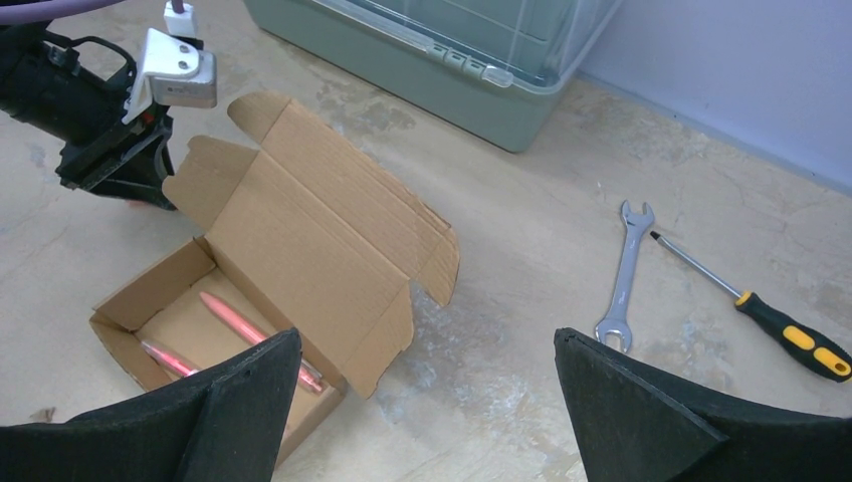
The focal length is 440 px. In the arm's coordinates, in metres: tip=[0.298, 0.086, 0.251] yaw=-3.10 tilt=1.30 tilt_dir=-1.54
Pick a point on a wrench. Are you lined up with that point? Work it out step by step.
Wrench: at (611, 325)
Where the gripper would land, going straight down: (419, 415)
Offset right in the image ≈ 0.173 m
Offset up in the image ≈ 0.076 m
Image right, in the arm's axes = (cos(yaw), sin(yaw)) = (cos(-3.10), sin(-3.10)) = (-0.999, -0.042)
Image up, in the arm's axes = (-sin(yaw), cos(yaw)) = (0.042, -0.999)
Move = offset right * image right + offset up * image up = 0.173 * (-0.999, -0.042) + 0.076 * (0.042, -0.999) = (-0.170, -0.083) m
New position = tip + move = (0.298, 0.086) + (-0.170, -0.083) = (0.128, 0.003) m
Distance to move = sqrt((-0.170)^2 + (-0.083)^2) = 0.189 m
Lined up (within 0.02 m)? 0.189 >= 0.02, so no
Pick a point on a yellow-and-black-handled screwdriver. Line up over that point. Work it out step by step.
Yellow-and-black-handled screwdriver: at (806, 343)
Where the gripper would land, going straight down: (419, 415)
Offset right in the image ≈ 0.337 m
Offset up in the image ≈ 0.055 m
Image right, in the arm's axes = (cos(yaw), sin(yaw)) = (cos(-3.10), sin(-3.10)) = (-0.999, -0.042)
Image up, in the arm's axes = (-sin(yaw), cos(yaw)) = (0.042, -0.999)
Move = offset right * image right + offset up * image up = 0.337 * (-0.999, -0.042) + 0.055 * (0.042, -0.999) = (-0.334, -0.069) m
New position = tip + move = (0.298, 0.086) + (-0.334, -0.069) = (-0.036, 0.017) m
Distance to move = sqrt((-0.334)^2 + (-0.069)^2) = 0.341 m
Lined up to begin with (within 0.02 m)? 0.341 >= 0.02, so no
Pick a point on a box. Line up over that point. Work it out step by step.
Box: at (314, 248)
Where the gripper would land, going straight down: (419, 415)
Offset right in the image ≈ -0.083 m
Offset up in the image ≈ 0.110 m
Image right, in the arm's axes = (cos(yaw), sin(yaw)) = (cos(-3.10), sin(-3.10)) = (-0.999, -0.042)
Image up, in the arm's axes = (-sin(yaw), cos(yaw)) = (0.042, -0.999)
Move = offset right * image right + offset up * image up = -0.083 * (-0.999, -0.042) + 0.110 * (0.042, -0.999) = (0.088, -0.106) m
New position = tip + move = (0.298, 0.086) + (0.088, -0.106) = (0.386, -0.020) m
Distance to move = sqrt(0.088^2 + (-0.106)^2) = 0.138 m
Lined up to begin with (within 0.02 m)? 0.138 >= 0.02, so no
